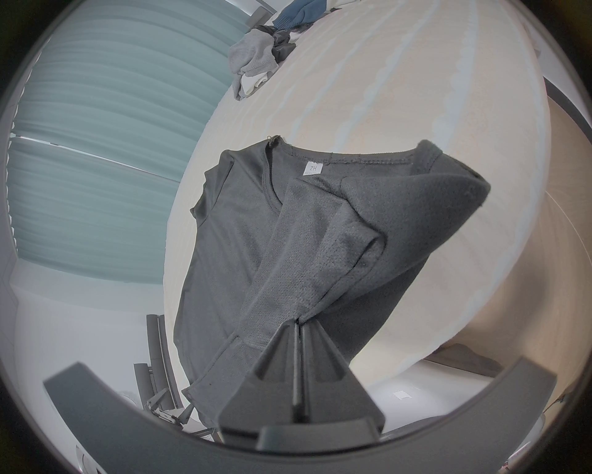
- depth gap point <213, 256> vs point <298, 246>: 15.0 cm.
- point <311, 198> depth: 11.0 cm.
- point <235, 292> z distance from camera: 18.8 cm.
- point <178, 184> vs point <307, 256> nearer: Point <307, 256>.
- depth reading for point <261, 305>: 11.4 cm.
- true distance point <235, 292> to point <213, 256>: 10.3 cm.
